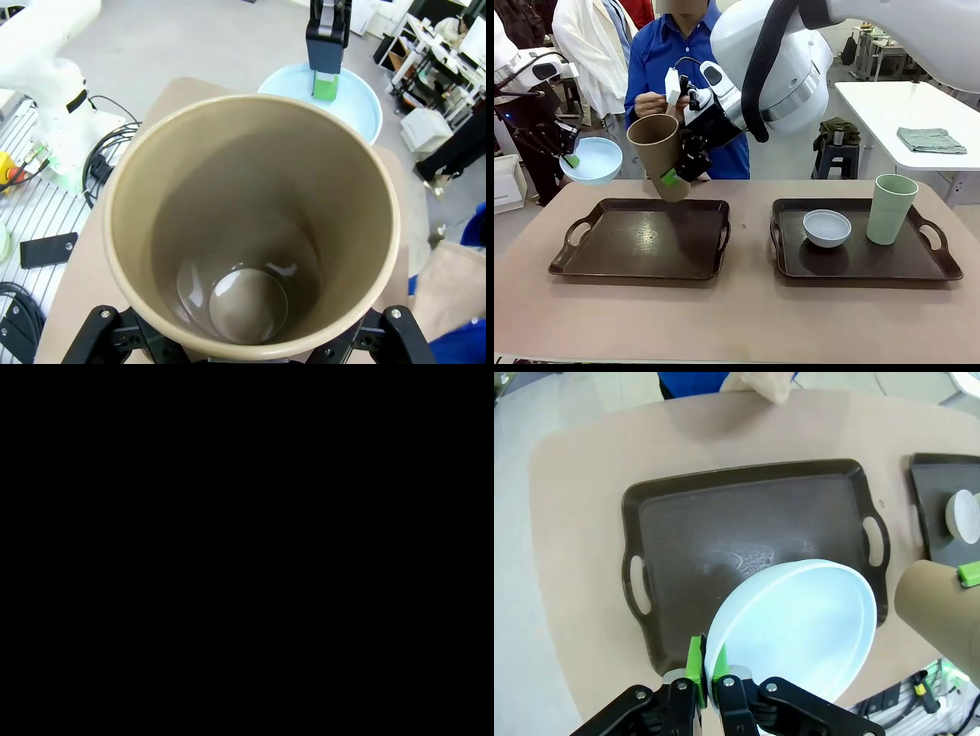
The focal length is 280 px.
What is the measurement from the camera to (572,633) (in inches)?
14.79

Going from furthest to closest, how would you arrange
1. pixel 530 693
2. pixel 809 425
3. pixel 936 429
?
pixel 530 693 → pixel 936 429 → pixel 809 425

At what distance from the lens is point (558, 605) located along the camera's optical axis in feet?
1.227

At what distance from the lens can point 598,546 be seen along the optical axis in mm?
384

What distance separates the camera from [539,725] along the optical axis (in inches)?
44.32

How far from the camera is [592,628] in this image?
1.246ft

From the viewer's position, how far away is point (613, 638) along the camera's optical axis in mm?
384

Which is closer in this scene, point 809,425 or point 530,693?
point 809,425

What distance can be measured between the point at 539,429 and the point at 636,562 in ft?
4.808

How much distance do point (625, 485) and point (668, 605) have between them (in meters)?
0.193

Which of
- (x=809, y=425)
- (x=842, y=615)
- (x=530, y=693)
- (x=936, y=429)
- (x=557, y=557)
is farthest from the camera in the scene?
(x=530, y=693)

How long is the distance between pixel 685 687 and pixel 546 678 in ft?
5.110

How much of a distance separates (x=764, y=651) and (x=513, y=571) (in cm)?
154.0

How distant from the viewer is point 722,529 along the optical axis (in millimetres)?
404

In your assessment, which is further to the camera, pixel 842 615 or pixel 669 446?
pixel 669 446

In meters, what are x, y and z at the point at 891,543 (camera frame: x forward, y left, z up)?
(0.449, -0.296, 0.031)

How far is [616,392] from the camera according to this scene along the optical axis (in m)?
1.256

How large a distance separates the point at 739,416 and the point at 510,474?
148.2 cm

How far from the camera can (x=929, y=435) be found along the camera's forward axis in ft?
1.554

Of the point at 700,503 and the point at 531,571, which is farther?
the point at 531,571

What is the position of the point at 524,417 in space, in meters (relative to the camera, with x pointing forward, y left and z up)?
(1.164, 1.252, 0.861)

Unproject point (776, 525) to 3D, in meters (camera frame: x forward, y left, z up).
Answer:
(0.415, -0.070, 0.052)

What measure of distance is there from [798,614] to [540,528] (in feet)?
1.371
